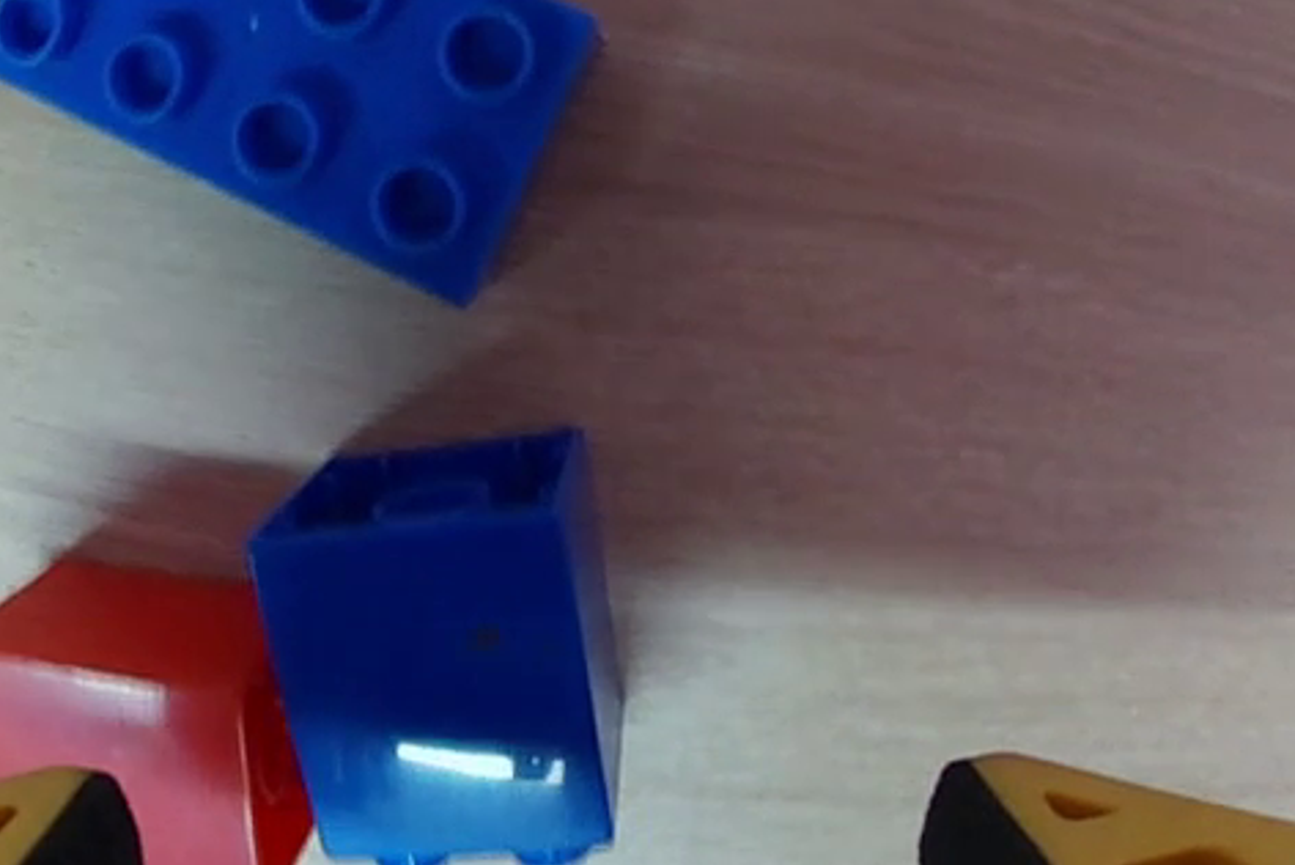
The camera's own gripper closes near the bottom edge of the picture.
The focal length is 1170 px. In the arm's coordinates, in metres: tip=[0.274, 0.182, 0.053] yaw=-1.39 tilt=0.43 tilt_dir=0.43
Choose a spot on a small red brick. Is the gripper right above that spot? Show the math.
Small red brick: pixel (116, 720)
Going straight down, the gripper lands at: (555, 753)
Gap right in the picture ≈ -0.048 m
Gap up in the picture ≈ -0.001 m
Picture right, in the arm's axes = (cos(yaw), sin(yaw)) = (cos(-1.39), sin(-1.39)) = (0.180, -0.984)
Picture up, in the arm's axes = (-sin(yaw), cos(yaw)) = (0.984, 0.180)
Move = gap right · picture right + gap up · picture up = -0.048 · (0.180, -0.984) + (-0.001) · (0.984, 0.180) = (-0.010, 0.047) m
New position = tip + move = (0.274, 0.182) + (-0.010, 0.047) = (0.264, 0.229) m
Distance to move = √((-0.010)² + 0.047²) = 0.048 m
Lined up (within 0.02 m)? 0.048 ≥ 0.02, so no
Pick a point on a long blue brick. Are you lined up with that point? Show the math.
Long blue brick: pixel (286, 53)
Going straight down, the gripper lands at: (555, 753)
Gap right in the picture ≈ -0.028 m
Gap up in the picture ≈ 0.069 m
Picture right, in the arm's axes = (cos(yaw), sin(yaw)) = (cos(-1.39), sin(-1.39)) = (0.180, -0.984)
Picture up, in the arm's axes = (-sin(yaw), cos(yaw)) = (0.984, 0.180)
Move = gap right · picture right + gap up · picture up = -0.028 · (0.180, -0.984) + 0.069 · (0.984, 0.180) = (0.063, 0.040) m
New position = tip + move = (0.274, 0.182) + (0.063, 0.040) = (0.337, 0.222) m
Distance to move = √(0.063² + 0.040²) = 0.075 m
Lined up (within 0.02 m)? 0.075 ≥ 0.02, so no
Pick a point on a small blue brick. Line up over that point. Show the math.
Small blue brick: pixel (445, 652)
Going straight down, the gripper lands at: (555, 753)
Gap right in the picture ≈ -0.011 m
Gap up in the picture ≈ 0.011 m
Picture right, in the arm's axes = (cos(yaw), sin(yaw)) = (cos(-1.39), sin(-1.39)) = (0.180, -0.984)
Picture up, in the arm's axes = (-sin(yaw), cos(yaw)) = (0.984, 0.180)
Move = gap right · picture right + gap up · picture up = -0.011 · (0.180, -0.984) + 0.011 · (0.984, 0.180) = (0.009, 0.013) m
New position = tip + move = (0.274, 0.182) + (0.009, 0.013) = (0.283, 0.195) m
Distance to move = √(0.009² + 0.013²) = 0.016 m
Lined up before the move (within 0.02 m)? 0.016 < 0.02, so yes
